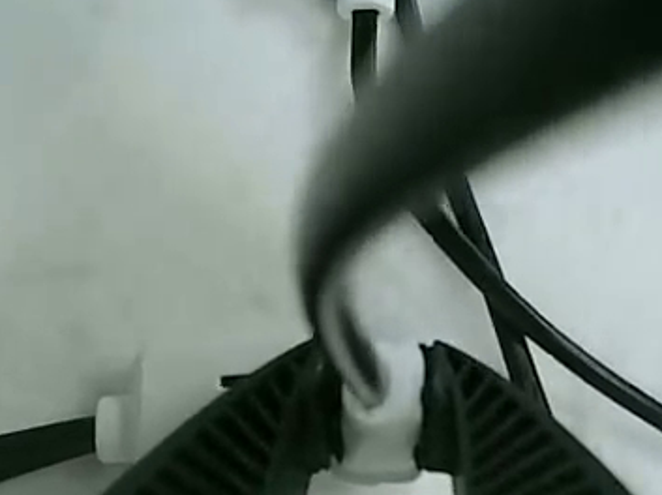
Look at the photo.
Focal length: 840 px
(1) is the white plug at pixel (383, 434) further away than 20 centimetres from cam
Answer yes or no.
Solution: No
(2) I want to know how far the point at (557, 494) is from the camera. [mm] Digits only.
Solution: 96
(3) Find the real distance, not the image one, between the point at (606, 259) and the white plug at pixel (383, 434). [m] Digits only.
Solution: 0.07
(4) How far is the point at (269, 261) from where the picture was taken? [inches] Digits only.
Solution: 6
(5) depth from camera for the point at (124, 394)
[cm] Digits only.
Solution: 16
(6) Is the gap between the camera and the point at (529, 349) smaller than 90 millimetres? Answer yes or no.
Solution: No
